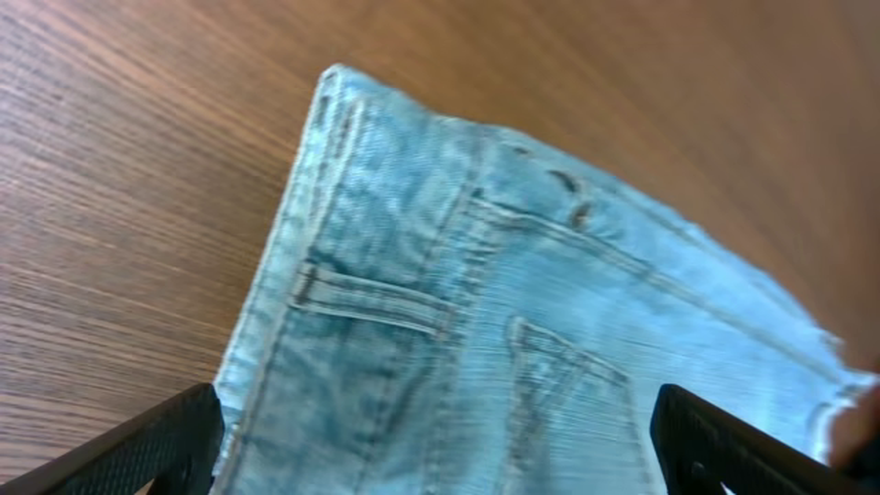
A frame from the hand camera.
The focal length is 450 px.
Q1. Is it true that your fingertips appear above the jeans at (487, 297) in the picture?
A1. no

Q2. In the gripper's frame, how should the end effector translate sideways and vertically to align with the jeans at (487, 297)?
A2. right 2.3 cm, down 4.4 cm

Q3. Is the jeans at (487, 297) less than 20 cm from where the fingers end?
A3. yes

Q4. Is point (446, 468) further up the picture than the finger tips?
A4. no

